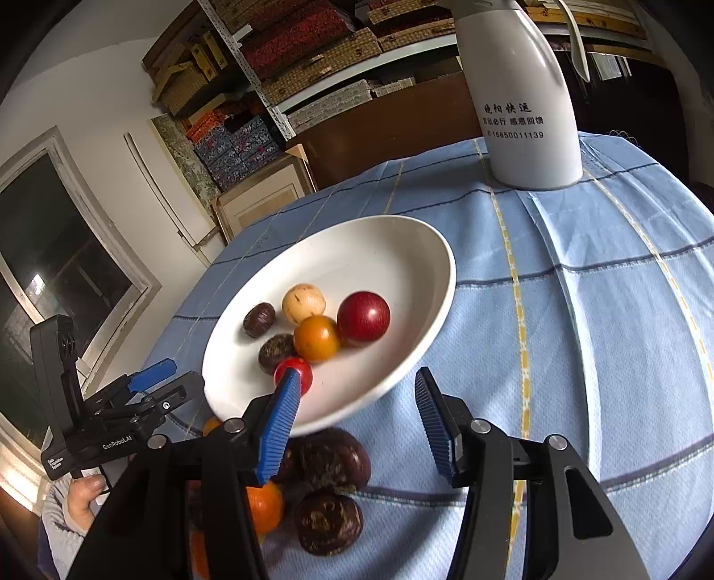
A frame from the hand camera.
Would getting the plate seen at (400, 258) to the dark fruit seen at (328, 520) involve moving it closer to the camera or farther from the camera?

closer

Along the camera's depth axis, is the dark fruit seen at (328, 520) farther or closer than the tall white thermos jug seen at (536, 159)?

closer

Does the red fruit seen at (363, 315) span less than 16mm in width? (yes/no)

no

